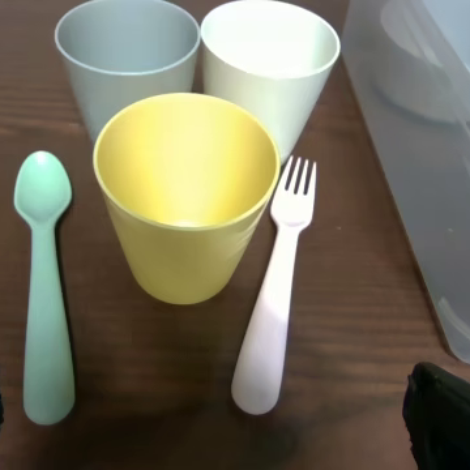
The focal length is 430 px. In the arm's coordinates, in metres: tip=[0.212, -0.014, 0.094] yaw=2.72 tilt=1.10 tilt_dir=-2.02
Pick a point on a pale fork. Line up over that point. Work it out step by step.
Pale fork: at (260, 367)
Where the gripper would land: (179, 464)
Error right in the image ≈ 0.038 m
Error up in the image ≈ 0.041 m
Image right, in the arm's axes = (cos(yaw), sin(yaw)) = (cos(2.72), sin(2.72)) = (-0.912, 0.409)
Image up, in the arm's axes = (-sin(yaw), cos(yaw)) = (-0.409, -0.912)
Move = error right · image right + error up · image up = 0.038 · (-0.912, 0.409) + 0.041 · (-0.409, -0.912) = (-0.051, -0.022) m
Goal = tip + move = (0.212, -0.014) + (-0.051, -0.022) = (0.161, -0.036) m
Distance to move = √((-0.051)² + (-0.022)²) = 0.056 m
Already lined up (within 0.02 m)? 0.056 ≥ 0.02, so no
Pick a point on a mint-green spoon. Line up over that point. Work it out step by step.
Mint-green spoon: at (42, 187)
Where the gripper would land: (179, 464)
Error right in the image ≈ -0.086 m
Error up in the image ≈ 0.141 m
Image right, in the arm's axes = (cos(yaw), sin(yaw)) = (cos(2.72), sin(2.72)) = (-0.912, 0.409)
Image up, in the arm's axes = (-sin(yaw), cos(yaw)) = (-0.409, -0.912)
Move = error right · image right + error up · image up = -0.086 · (-0.912, 0.409) + 0.141 · (-0.409, -0.912) = (0.021, -0.164) m
Goal = tip + move = (0.212, -0.014) + (0.021, -0.164) = (0.233, -0.178) m
Distance to move = √(0.021² + (-0.164)²) = 0.165 m
Already lined up (within 0.02 m)? 0.165 ≥ 0.02, so no
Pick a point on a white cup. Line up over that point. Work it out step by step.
White cup: at (270, 45)
Where the gripper would land: (179, 464)
Error right in the image ≈ 0.046 m
Error up in the image ≈ 0.218 m
Image right, in the arm's axes = (cos(yaw), sin(yaw)) = (cos(2.72), sin(2.72)) = (-0.912, 0.409)
Image up, in the arm's axes = (-sin(yaw), cos(yaw)) = (-0.409, -0.912)
Move = error right · image right + error up · image up = 0.046 · (-0.912, 0.409) + 0.218 · (-0.409, -0.912) = (-0.131, -0.180) m
Goal = tip + move = (0.212, -0.014) + (-0.131, -0.180) = (0.081, -0.194) m
Distance to move = √((-0.131)² + (-0.180)²) = 0.223 m
Already lined up (within 0.02 m)? 0.223 ≥ 0.02, so no
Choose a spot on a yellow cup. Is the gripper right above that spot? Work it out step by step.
Yellow cup: at (187, 152)
Where the gripper would land: (179, 464)
Error right in the image ≈ -0.002 m
Error up in the image ≈ 0.127 m
Image right, in the arm's axes = (cos(yaw), sin(yaw)) = (cos(2.72), sin(2.72)) = (-0.912, 0.409)
Image up, in the arm's axes = (-sin(yaw), cos(yaw)) = (-0.409, -0.912)
Move = error right · image right + error up · image up = -0.002 · (-0.912, 0.409) + 0.127 · (-0.409, -0.912) = (-0.050, -0.117) m
Goal = tip + move = (0.212, -0.014) + (-0.050, -0.117) = (0.162, -0.131) m
Distance to move = √((-0.050)² + (-0.117)²) = 0.127 m
Lined up (within 0.02 m)? 0.127 ≥ 0.02, so no
